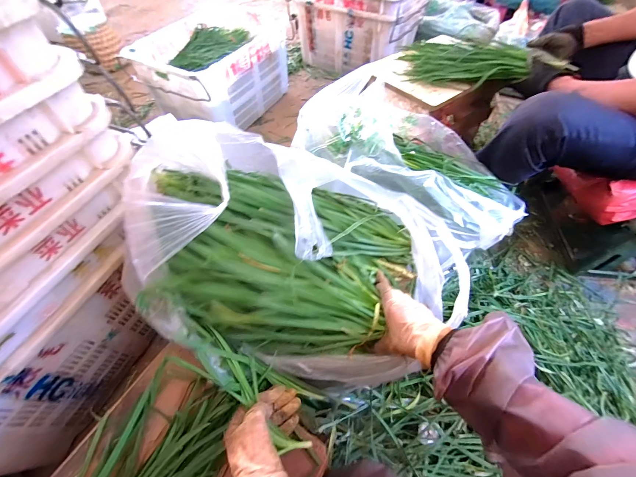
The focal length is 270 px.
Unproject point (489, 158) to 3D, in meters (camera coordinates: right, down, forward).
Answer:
(0.450, -0.210, 0.715)

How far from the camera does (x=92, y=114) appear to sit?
18.97 inches

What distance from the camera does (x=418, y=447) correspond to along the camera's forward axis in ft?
1.830

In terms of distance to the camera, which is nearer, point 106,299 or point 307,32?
point 106,299

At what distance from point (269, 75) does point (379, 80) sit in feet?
2.288

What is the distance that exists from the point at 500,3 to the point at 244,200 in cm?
208.1

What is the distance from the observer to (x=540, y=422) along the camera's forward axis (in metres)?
0.244

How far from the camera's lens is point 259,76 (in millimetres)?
1272

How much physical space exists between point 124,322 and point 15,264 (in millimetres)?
290

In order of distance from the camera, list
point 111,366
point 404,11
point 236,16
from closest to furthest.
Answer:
point 111,366 < point 404,11 < point 236,16

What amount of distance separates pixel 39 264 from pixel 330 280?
502 millimetres

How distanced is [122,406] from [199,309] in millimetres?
198

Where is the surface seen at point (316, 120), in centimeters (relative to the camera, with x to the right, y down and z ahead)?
(-0.4, -31.7, 73.0)

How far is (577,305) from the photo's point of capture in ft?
2.699

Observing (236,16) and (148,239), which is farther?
(236,16)

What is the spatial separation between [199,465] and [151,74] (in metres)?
1.347

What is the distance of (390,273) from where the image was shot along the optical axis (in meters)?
0.463

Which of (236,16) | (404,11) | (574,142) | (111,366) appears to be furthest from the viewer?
(236,16)

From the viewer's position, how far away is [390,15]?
126.8 cm

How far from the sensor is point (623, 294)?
848mm

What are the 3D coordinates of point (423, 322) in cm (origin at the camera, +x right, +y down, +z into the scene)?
(13.6, 10.8, 35.0)

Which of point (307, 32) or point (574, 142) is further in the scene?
point (307, 32)

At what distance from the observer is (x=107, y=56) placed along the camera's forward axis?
1.683 metres
